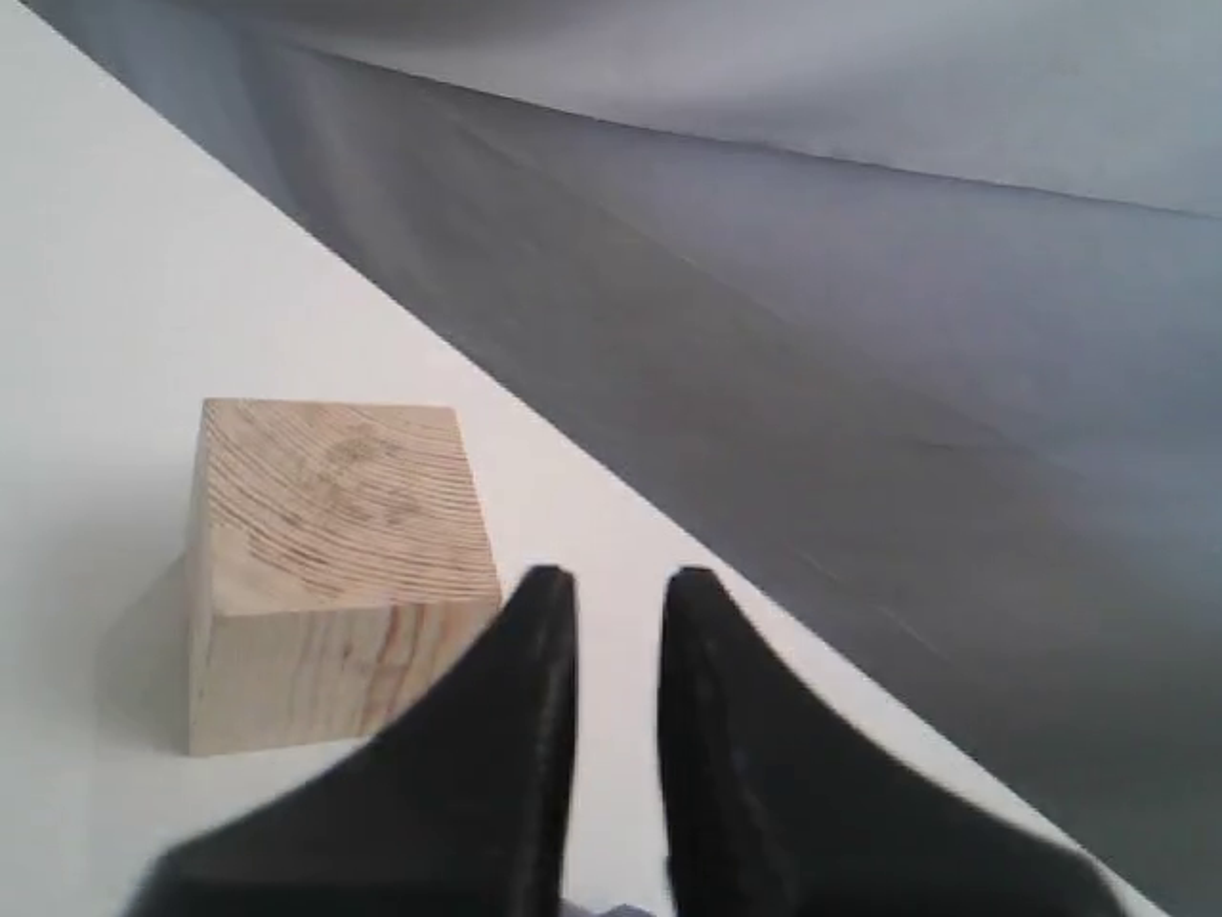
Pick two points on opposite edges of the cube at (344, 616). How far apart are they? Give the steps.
Real size ≈ 10.9 cm
Opposite edges: (342, 404), (346, 737)
Size in the image = sqrt((346 - 342)^2 + (737 - 404)^2) = 333 px
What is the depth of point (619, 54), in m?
0.845
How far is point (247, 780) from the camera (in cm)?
29.2
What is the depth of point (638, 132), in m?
0.869
